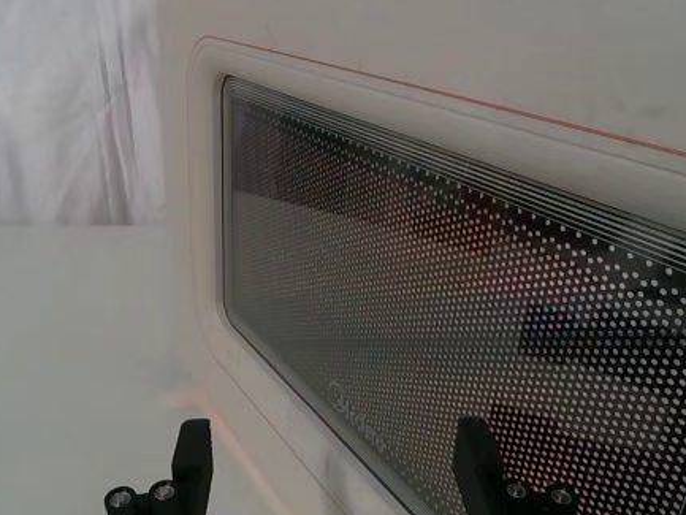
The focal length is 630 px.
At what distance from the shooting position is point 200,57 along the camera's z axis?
271mm

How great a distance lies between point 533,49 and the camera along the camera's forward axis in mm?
140

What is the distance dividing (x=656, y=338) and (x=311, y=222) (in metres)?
0.131

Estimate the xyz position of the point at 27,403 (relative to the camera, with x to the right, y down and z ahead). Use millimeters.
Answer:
(-188, 87, 366)

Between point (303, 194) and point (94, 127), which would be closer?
point (303, 194)

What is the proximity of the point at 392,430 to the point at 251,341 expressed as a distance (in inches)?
4.06

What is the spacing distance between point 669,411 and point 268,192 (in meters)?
0.168

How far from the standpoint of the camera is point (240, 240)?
294 mm

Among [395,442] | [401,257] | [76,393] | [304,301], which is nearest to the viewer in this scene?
[401,257]

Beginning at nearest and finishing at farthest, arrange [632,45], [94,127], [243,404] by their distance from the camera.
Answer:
[632,45] → [243,404] → [94,127]

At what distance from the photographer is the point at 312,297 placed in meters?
0.252

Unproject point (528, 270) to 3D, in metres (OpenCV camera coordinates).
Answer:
(0.047, 0.003, 0.165)

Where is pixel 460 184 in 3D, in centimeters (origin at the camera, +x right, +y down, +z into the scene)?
(3.3, -2.1, 18.0)

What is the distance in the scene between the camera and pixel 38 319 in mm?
444

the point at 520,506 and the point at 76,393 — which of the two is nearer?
the point at 520,506

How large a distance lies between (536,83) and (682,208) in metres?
0.041

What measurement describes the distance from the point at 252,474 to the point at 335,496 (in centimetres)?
7.9

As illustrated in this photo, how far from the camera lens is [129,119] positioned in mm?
628

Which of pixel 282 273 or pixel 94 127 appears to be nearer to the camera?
pixel 282 273

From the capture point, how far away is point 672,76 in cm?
11.9

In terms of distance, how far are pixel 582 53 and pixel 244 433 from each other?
0.263m

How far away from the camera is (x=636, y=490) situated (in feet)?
0.499

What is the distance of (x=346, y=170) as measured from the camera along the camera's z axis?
0.214 metres
